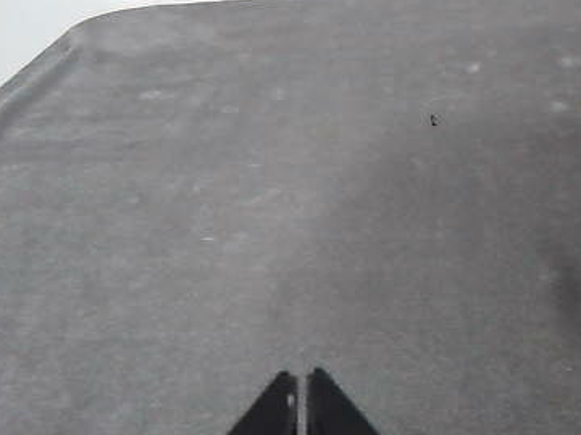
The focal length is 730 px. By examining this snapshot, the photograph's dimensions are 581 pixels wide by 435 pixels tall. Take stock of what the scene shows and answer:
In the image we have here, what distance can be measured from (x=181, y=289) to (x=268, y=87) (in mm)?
242

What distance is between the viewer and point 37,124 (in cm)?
55.0

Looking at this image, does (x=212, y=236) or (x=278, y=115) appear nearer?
(x=212, y=236)

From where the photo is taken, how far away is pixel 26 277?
1.250 ft

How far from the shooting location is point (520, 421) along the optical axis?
263mm

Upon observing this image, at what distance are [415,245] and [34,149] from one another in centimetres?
29.0

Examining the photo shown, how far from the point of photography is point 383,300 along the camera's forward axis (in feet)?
1.077

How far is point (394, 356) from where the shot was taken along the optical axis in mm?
299

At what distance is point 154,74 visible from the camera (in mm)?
615

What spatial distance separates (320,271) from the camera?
35.3 centimetres

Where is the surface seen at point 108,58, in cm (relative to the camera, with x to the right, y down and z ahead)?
(-16.4, -14.4, 66.9)

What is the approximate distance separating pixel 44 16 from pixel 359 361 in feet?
2.012

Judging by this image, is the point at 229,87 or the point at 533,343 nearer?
the point at 533,343

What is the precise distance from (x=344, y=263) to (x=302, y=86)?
0.228m

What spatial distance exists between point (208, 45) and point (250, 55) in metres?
0.057

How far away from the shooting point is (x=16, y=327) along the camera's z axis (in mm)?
346

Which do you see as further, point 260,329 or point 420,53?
point 420,53

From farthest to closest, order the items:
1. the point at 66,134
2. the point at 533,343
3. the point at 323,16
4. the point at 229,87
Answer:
the point at 323,16 → the point at 229,87 → the point at 66,134 → the point at 533,343

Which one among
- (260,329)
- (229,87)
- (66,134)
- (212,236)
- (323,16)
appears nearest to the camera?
(260,329)

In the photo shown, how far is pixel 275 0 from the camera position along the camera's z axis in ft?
2.476

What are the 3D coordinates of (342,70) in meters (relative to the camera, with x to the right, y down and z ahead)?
(0.041, -0.115, 0.568)

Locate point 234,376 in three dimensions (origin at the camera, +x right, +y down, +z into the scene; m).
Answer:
(-0.023, 0.065, 0.302)

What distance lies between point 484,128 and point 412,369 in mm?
213
